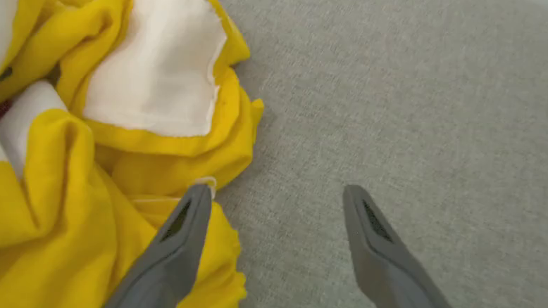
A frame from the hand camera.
(1) Need depth of the point at (397, 140) from the camera.
(A) 28.2 inches
(B) 8.4 inches
(C) 15.4 inches
(D) 4.6 inches
Solution: (B) 8.4 inches
(2) I want to know how far the point at (260, 187) is from the camera.
(A) 14.3 inches
(B) 7.6 inches
Solution: (B) 7.6 inches
(3) Next: the point at (39, 77) or the point at (345, 61), which is closer to the camera?
(A) the point at (345, 61)
(B) the point at (39, 77)
Solution: (B) the point at (39, 77)
(4) Tell me the distance from the camera to the point at (294, 75).
(A) 8.9 inches
(B) 4.7 inches
Solution: (A) 8.9 inches
(5) depth of the point at (179, 285)
(A) 3.3 inches
(B) 0.7 inches
(C) 0.3 inches
(D) 1.5 inches
Solution: (A) 3.3 inches
(6) Checking: how far is the point at (302, 237) from my camera right now?
(A) 21.9 inches
(B) 7.2 inches
(C) 12.6 inches
(D) 38.2 inches
Solution: (B) 7.2 inches
(7) what's the real distance the point at (39, 77) to the point at (294, 75)
(A) 25.2 inches
(B) 9.3 inches
(C) 15.3 inches
(D) 5.6 inches
Solution: (D) 5.6 inches
